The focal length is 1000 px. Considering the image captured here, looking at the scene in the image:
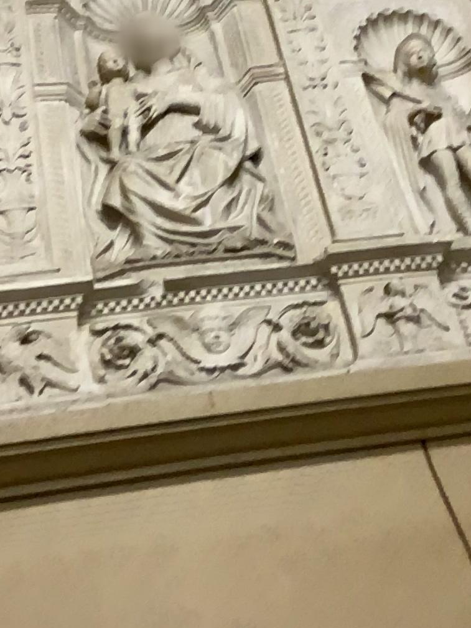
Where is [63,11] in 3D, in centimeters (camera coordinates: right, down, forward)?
(-46, -81, 258)

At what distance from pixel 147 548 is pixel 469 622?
0.57 metres

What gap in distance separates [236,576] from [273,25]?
1.44 m

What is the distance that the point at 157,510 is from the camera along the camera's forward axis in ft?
6.05

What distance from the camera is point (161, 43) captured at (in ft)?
8.38

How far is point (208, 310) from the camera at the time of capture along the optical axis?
2101 millimetres

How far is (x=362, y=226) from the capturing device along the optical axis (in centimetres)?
228

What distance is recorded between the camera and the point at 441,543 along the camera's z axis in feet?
6.15

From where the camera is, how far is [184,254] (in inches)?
85.8

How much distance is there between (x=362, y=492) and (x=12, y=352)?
0.73 m

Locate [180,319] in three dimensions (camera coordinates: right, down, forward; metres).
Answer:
(-0.12, 0.01, 2.08)

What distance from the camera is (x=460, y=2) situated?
8.90ft

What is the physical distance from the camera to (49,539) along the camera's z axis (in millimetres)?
1798

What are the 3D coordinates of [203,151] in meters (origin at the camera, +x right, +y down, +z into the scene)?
(-0.08, -0.39, 2.35)

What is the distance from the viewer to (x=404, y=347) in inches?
81.5
